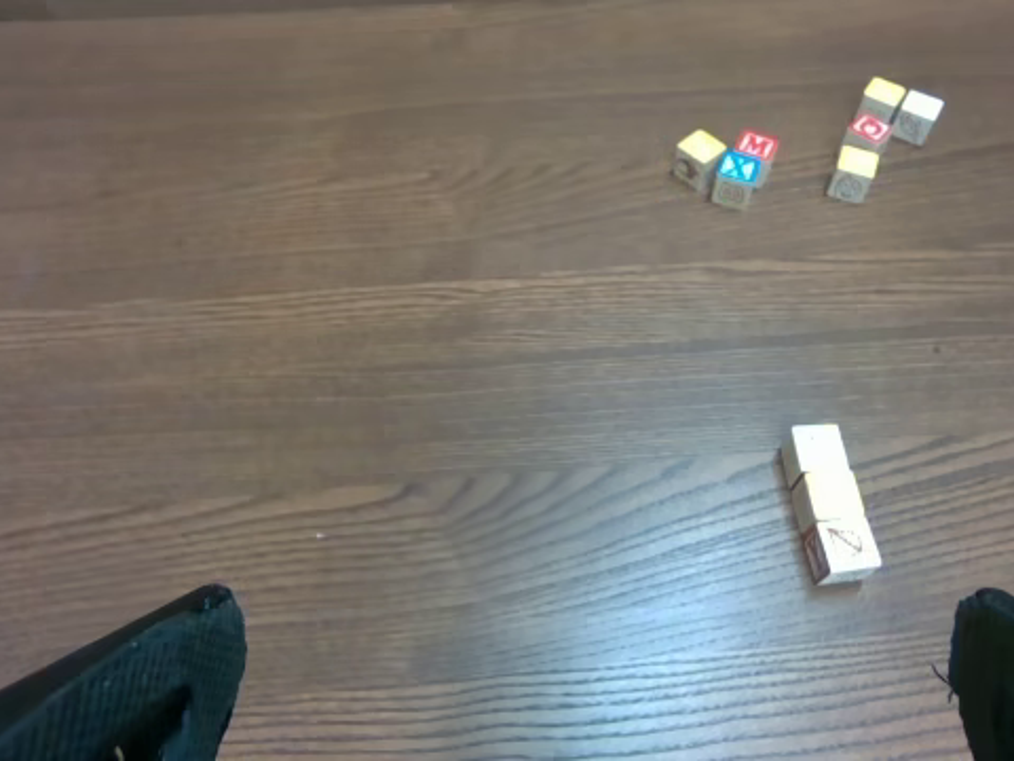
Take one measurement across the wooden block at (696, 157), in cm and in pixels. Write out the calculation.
True size ≈ 4.1 cm
Endpoints: (687, 182), (707, 133)
Size in pixels = √((707 − 687)² + (182 − 133)²) = 53 px
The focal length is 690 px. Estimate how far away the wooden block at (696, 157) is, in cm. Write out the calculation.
Depth = focal length × true size / size in pixels = 690 × 4.1 / 53 = 53.4 cm
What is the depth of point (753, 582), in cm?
40.7
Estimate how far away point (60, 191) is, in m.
0.551
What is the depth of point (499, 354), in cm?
48.2
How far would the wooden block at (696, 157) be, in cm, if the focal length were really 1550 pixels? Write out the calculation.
Depth = focal length × true size / size in pixels = 1550 × 4.1 / 53 = 119.9 cm
